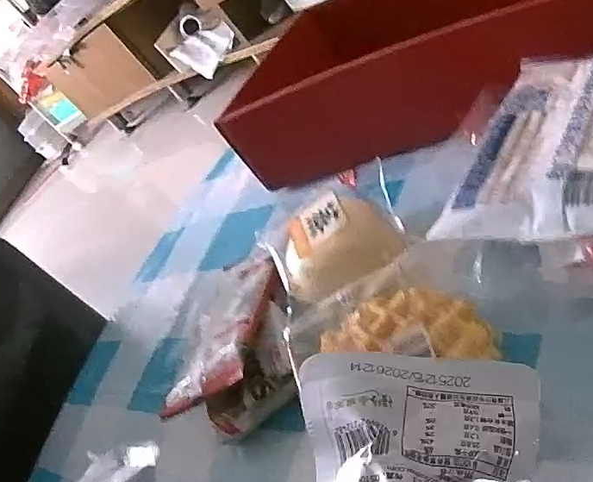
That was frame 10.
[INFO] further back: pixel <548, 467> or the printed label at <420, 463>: pixel <548, 467>
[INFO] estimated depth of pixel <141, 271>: 53.4 centimeters
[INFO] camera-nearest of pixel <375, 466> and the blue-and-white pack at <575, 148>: pixel <375, 466>
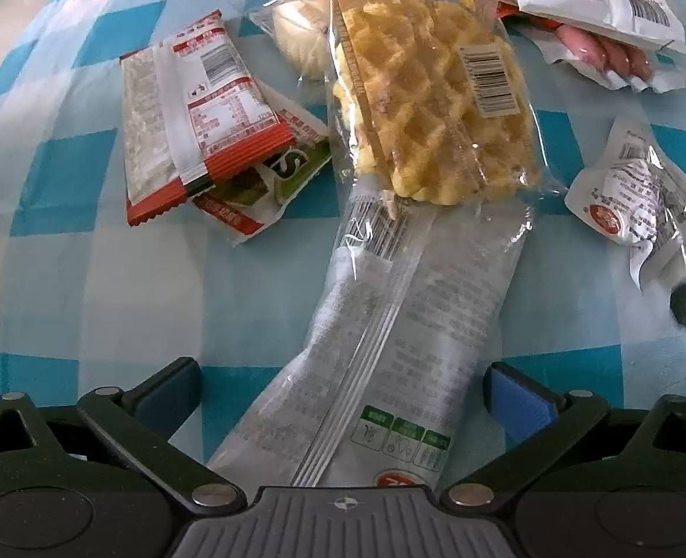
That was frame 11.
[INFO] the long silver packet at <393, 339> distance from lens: 13.5 centimeters
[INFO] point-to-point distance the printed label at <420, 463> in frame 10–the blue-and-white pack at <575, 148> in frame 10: 15.3 centimeters
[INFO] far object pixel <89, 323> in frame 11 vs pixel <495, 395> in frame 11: pixel <89, 323> in frame 11
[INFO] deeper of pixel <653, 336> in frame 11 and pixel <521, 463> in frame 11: pixel <653, 336> in frame 11
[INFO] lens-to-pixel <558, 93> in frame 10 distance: 26.7 centimeters
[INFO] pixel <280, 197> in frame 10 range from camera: 45.9 centimeters
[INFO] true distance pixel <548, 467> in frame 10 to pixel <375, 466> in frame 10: 11.2 centimeters
